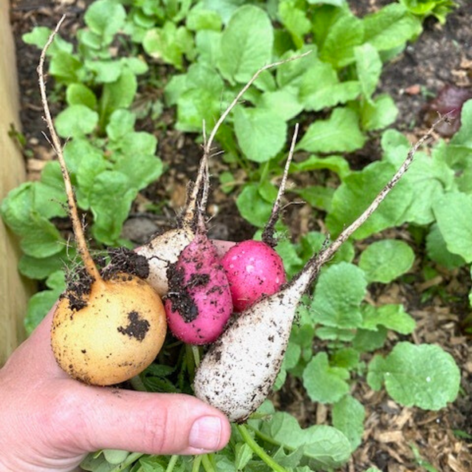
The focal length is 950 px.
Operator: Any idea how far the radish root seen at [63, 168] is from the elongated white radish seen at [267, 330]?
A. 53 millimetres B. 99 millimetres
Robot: B
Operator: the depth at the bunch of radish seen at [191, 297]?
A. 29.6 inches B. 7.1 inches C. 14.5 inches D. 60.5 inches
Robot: C
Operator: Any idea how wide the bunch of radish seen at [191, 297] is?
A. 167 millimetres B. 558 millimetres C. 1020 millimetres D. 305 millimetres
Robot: A
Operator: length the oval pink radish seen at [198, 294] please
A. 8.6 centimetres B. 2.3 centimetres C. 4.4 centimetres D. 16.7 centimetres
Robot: C
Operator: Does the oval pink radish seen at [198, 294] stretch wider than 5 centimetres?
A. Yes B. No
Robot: B
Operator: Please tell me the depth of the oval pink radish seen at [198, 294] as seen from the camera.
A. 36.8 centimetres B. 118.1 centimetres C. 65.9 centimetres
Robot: A
